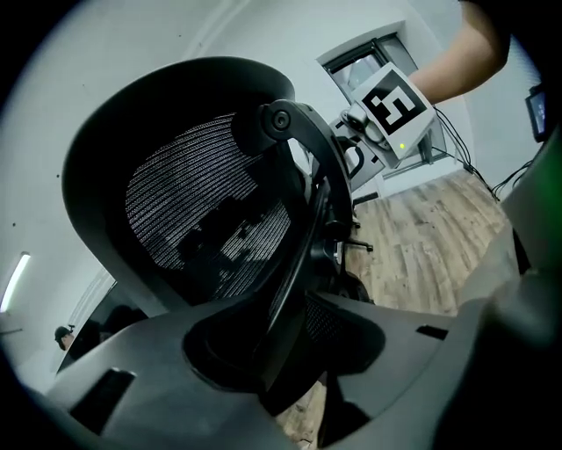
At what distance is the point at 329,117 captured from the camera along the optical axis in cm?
118.3

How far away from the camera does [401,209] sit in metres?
1.175

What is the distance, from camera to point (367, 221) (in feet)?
4.630

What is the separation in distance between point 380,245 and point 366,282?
39.5 cm

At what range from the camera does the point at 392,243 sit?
101.1cm

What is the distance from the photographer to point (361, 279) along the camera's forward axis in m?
1.003

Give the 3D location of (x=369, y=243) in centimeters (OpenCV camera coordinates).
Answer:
(89.5, 16.1, 120.1)

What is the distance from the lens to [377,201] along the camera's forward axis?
5.018ft

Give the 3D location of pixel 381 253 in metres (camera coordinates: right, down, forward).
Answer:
(0.910, 0.239, 1.026)

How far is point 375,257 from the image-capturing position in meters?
1.040

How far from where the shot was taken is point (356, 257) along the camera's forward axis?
119.3cm
